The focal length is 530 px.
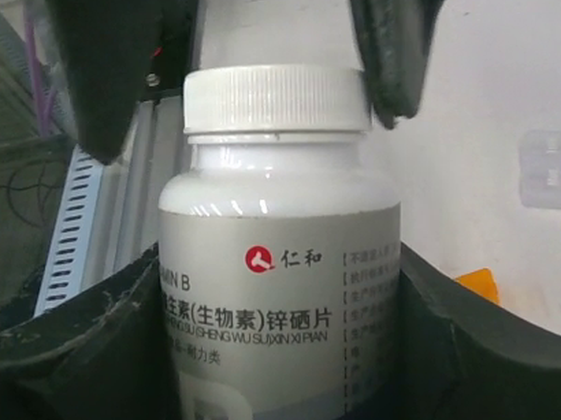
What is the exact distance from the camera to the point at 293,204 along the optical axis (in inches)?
3.52

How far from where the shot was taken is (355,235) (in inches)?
3.67

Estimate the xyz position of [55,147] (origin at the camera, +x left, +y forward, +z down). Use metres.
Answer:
(0.236, 0.556, -0.066)

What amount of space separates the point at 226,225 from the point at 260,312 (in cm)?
1.6

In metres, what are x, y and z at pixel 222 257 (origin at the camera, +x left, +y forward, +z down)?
(0.010, 0.091, 0.008)

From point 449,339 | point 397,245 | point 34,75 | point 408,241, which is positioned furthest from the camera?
point 34,75

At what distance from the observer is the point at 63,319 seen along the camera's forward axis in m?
0.09

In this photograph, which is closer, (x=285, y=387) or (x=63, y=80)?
(x=285, y=387)

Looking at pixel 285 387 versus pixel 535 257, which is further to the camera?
pixel 535 257

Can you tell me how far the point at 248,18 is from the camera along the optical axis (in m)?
0.57

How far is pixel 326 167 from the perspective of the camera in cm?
9.7

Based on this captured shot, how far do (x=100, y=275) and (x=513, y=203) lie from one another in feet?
1.10

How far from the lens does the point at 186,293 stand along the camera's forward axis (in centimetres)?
9.7

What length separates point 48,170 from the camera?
54.2cm

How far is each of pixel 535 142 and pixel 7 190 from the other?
1.608ft

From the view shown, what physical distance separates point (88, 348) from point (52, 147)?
0.54 metres

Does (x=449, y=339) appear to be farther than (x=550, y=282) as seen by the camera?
No

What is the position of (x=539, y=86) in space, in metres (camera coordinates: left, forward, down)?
(-0.221, 0.442, -0.105)

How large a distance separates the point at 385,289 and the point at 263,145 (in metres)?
0.04

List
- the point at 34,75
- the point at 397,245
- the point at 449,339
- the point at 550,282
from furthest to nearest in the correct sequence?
the point at 34,75 > the point at 550,282 > the point at 397,245 > the point at 449,339

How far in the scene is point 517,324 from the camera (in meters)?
0.08

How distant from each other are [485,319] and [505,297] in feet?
1.00

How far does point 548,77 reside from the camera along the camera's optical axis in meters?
0.45
